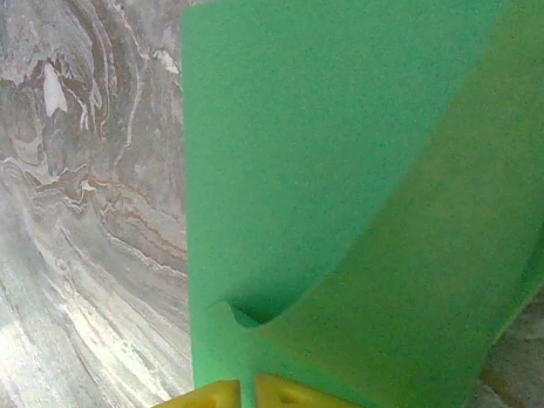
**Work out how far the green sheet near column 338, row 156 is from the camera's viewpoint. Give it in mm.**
71 millimetres

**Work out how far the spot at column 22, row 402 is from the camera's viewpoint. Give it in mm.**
319 millimetres

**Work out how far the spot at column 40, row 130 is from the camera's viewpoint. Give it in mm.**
175 millimetres

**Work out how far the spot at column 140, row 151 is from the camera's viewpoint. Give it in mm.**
119 millimetres

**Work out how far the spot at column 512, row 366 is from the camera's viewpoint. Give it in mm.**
58 millimetres

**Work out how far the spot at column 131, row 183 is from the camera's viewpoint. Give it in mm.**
126 millimetres

